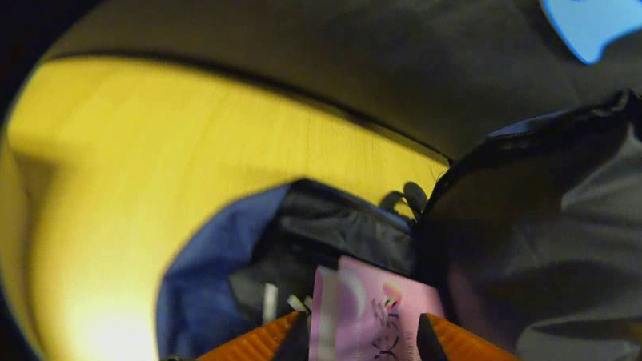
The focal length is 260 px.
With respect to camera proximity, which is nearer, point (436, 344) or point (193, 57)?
point (436, 344)

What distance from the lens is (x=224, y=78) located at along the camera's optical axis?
28.4 cm

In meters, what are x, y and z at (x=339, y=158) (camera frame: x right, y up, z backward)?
(0.022, 0.031, -0.324)

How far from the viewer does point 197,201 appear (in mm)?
221

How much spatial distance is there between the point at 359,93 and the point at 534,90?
23.7cm

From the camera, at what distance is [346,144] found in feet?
1.112

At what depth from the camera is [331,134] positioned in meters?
0.336

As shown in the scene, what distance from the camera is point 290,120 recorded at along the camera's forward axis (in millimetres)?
316

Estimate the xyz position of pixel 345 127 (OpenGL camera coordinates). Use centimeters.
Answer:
(3.2, 8.4, -35.0)

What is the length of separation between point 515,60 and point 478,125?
0.473ft

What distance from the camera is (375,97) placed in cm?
30.6

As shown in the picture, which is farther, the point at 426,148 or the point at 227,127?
the point at 426,148

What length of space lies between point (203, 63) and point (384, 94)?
0.227 metres

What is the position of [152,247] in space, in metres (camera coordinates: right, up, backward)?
(-0.150, -0.057, -0.181)

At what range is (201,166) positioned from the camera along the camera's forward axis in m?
0.242

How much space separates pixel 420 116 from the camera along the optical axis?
12.99 inches

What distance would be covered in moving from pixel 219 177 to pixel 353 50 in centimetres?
19.9

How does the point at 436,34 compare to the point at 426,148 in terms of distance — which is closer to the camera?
the point at 436,34

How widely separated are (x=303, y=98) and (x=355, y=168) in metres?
0.129

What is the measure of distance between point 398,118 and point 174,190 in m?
0.294

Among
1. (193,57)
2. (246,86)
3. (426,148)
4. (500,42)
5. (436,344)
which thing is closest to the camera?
(436,344)

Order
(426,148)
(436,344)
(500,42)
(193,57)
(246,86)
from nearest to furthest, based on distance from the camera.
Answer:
(436,344)
(500,42)
(193,57)
(246,86)
(426,148)

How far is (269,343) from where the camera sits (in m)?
0.088
